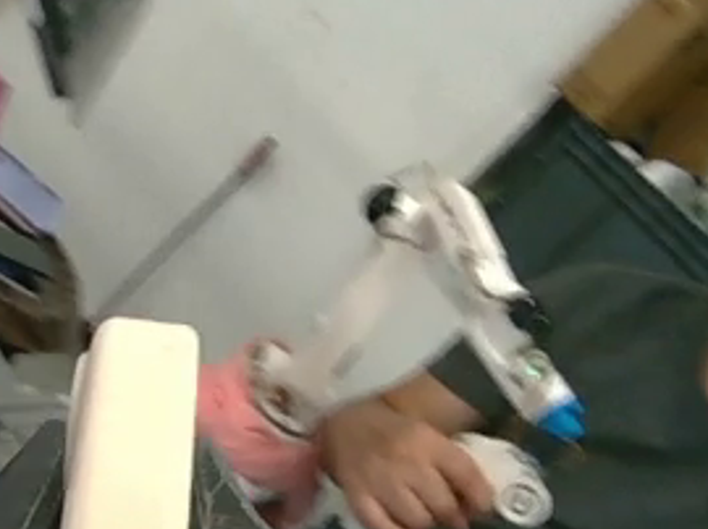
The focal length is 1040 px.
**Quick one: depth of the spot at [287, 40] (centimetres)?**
Its depth is about 250 centimetres.

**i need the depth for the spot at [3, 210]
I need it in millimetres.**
1343 millimetres from the camera.

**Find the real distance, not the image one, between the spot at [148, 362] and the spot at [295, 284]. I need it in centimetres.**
It comes to 234 centimetres.

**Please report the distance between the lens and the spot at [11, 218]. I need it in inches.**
Close to 53 inches.

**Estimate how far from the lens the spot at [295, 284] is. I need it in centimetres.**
Around 245 centimetres.

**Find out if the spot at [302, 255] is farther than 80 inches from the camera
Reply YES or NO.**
YES.

